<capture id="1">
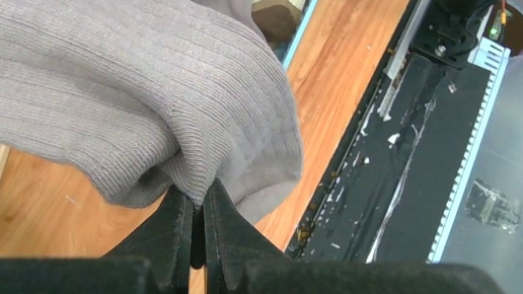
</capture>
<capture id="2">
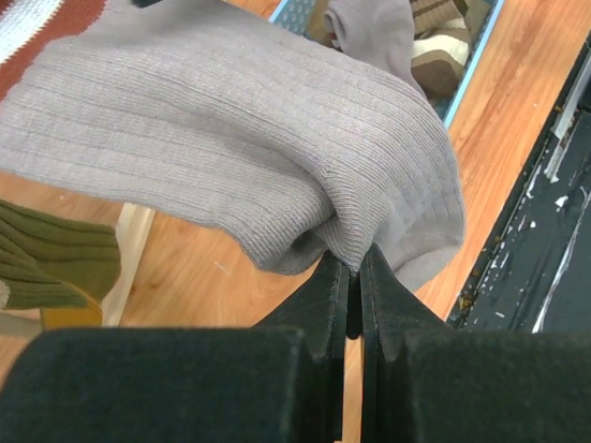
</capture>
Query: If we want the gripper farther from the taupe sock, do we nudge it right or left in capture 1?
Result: right
